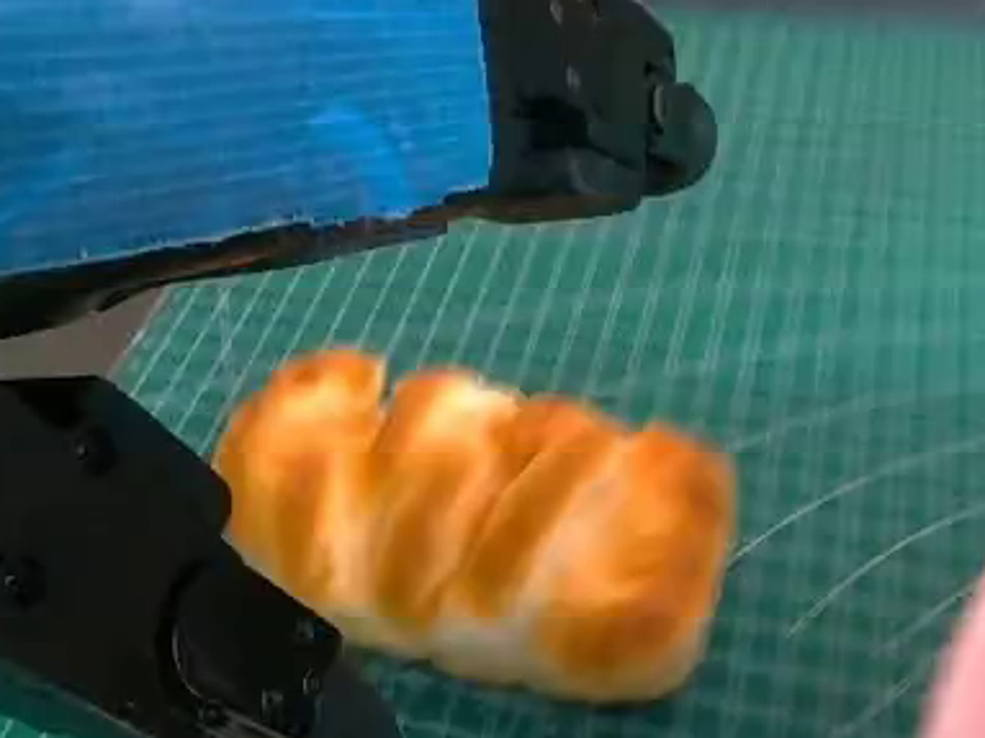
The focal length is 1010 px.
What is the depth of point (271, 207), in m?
0.067
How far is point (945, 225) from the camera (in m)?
0.279
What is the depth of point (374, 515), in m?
0.199
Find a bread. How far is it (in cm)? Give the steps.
Location: (484, 531)
Edges: (217, 454), (715, 593)
Apparent span = sqrt((715 - 217)^2 + (593 - 454)^2) = 517 px
Physical span: about 10.6 cm
Depth = focal length * physical span / apparent span = 1010 * 10.6 / 517 = 20.7 cm
